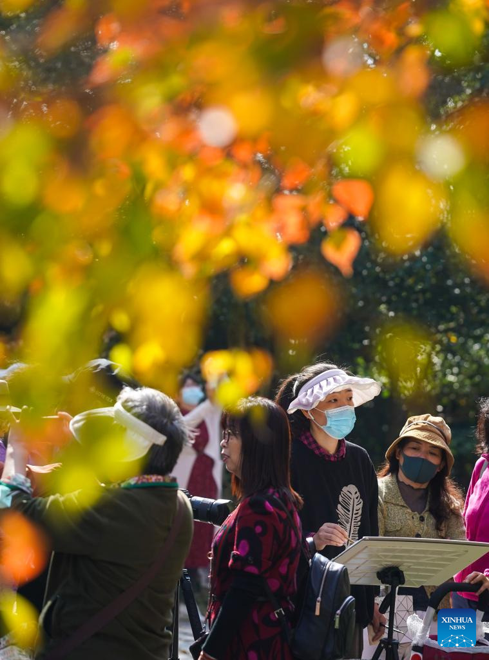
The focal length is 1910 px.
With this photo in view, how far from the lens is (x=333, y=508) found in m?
8.11

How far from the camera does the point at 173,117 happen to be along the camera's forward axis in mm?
7152

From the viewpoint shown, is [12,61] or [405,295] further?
[405,295]

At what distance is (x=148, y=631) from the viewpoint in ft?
19.2

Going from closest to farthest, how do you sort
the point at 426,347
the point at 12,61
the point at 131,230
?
the point at 131,230 < the point at 12,61 < the point at 426,347

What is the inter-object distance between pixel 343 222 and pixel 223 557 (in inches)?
636

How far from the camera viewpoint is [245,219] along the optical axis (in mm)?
8672

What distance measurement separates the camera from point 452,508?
9039mm

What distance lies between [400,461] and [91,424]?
369cm

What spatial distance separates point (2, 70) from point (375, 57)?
352cm

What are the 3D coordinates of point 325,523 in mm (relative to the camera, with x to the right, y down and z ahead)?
(330, 786, 7750)

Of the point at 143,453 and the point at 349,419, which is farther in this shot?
the point at 349,419

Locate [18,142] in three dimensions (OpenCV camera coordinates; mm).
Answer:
(-646, -535, 5441)

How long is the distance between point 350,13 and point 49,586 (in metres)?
2.31

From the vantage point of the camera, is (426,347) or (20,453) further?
(426,347)

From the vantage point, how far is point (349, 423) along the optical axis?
8.24 m

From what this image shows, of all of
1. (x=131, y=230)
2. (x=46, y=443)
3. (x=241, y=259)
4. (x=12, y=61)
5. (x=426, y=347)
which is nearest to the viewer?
(x=131, y=230)

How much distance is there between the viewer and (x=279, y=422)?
680 centimetres

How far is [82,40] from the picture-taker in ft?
30.7

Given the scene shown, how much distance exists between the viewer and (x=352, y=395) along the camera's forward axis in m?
8.56

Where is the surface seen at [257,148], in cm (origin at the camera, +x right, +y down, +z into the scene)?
(6, -84, 887)

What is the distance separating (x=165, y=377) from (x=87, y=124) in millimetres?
2892

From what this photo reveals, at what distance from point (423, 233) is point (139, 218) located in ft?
53.7
